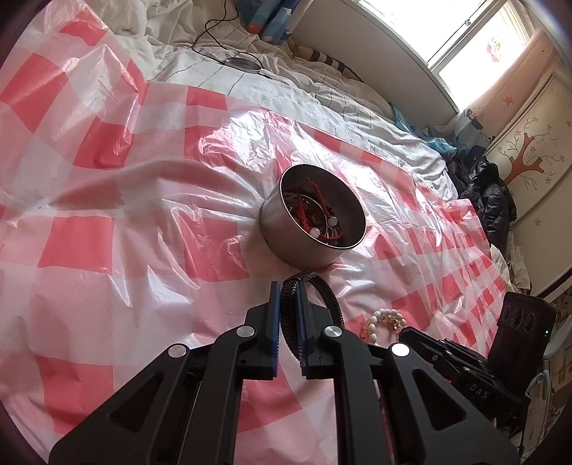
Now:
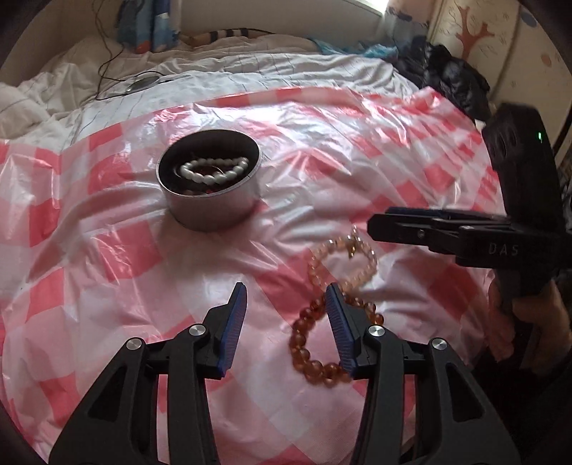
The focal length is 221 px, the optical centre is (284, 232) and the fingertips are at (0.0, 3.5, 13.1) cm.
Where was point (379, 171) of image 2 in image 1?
[421, 271]
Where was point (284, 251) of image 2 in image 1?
[348, 312]
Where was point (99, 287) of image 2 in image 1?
[173, 278]
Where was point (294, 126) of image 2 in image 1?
[369, 196]
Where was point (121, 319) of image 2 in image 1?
[194, 327]
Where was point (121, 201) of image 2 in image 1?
[215, 186]
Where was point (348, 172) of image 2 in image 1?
[402, 264]
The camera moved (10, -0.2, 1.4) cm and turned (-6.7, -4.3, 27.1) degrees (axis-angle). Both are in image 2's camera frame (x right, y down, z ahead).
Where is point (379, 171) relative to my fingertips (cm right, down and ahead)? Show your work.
In image 1: (421, 271)
Lens distortion: too large to triangulate
Estimated depth ≈ 24.7 cm
Right of the camera ≈ 11.7 cm
Down from the camera ≈ -7.6 cm
Offset = (right, down, depth) - fingertips = (11.7, -7.6, 24.7) - (0.0, 3.5, 13.1) = (11.7, -11.1, 11.6) cm
Between the fingers? no
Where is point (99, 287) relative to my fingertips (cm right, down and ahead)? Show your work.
In image 1: (173, 278)
Lens distortion: too large to triangulate
Estimated depth ≈ 12.7 cm
Right of the camera ≈ -14.9 cm
Down from the camera ≈ 4.4 cm
Offset = (right, down, depth) - fingertips = (-14.9, 4.4, 12.7) - (0.0, 3.5, 13.1) = (-14.9, 0.9, -0.4) cm
Between the fingers? no
